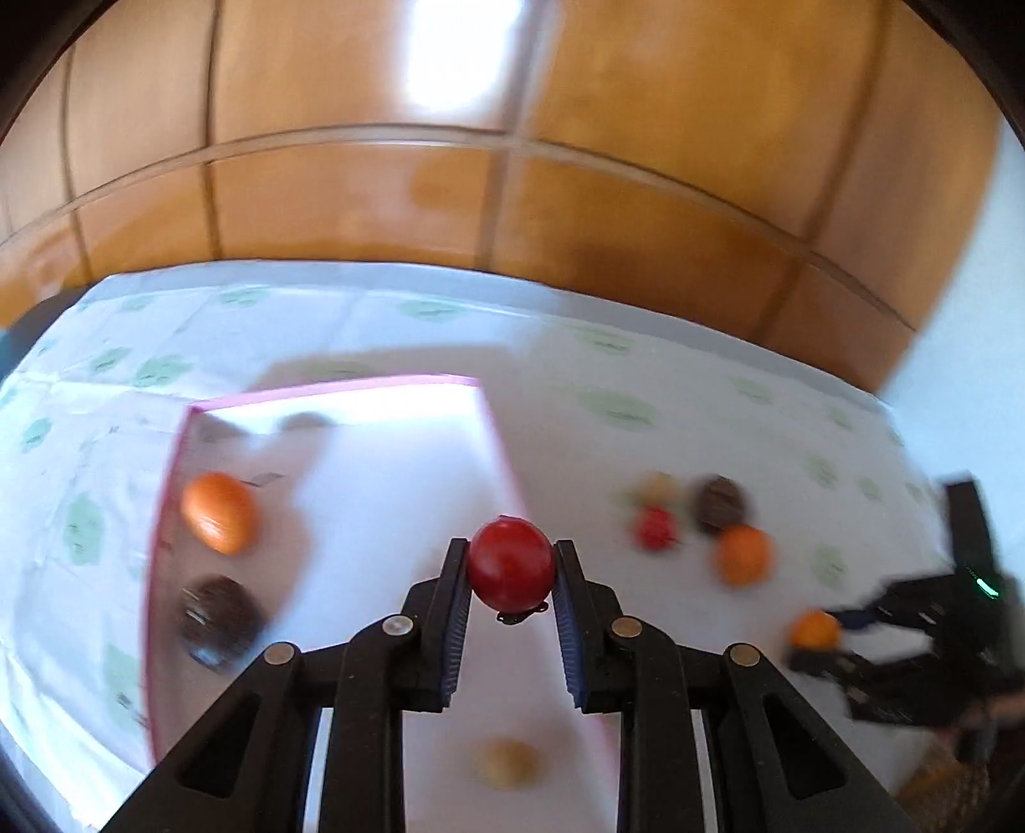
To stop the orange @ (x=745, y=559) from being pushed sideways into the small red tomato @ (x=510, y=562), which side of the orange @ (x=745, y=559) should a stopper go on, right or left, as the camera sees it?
left

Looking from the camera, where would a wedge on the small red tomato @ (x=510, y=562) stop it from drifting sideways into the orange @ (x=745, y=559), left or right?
right

